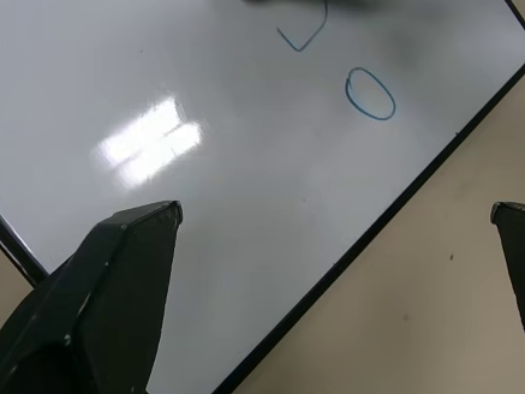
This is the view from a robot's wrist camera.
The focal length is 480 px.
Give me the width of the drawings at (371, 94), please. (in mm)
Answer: Maybe 27 mm.
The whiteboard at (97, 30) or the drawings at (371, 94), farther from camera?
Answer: I think the drawings.
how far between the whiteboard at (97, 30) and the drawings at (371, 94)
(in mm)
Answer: Just about 114 mm.
